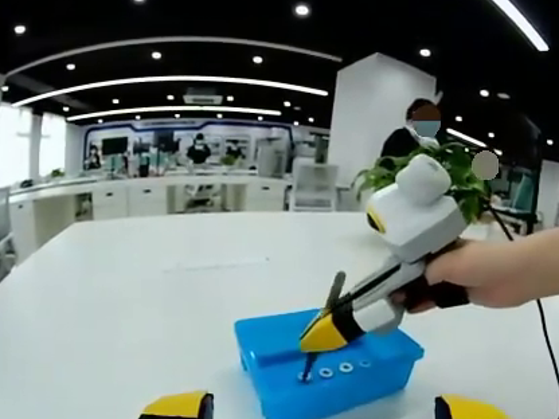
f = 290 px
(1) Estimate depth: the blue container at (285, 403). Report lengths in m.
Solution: 0.182 m
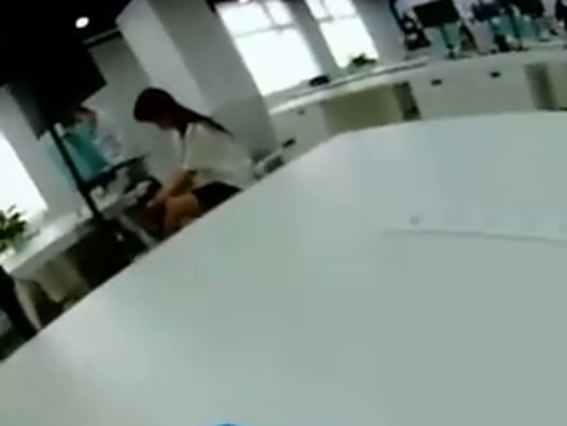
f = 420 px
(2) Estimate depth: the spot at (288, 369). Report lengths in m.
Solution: 0.281 m
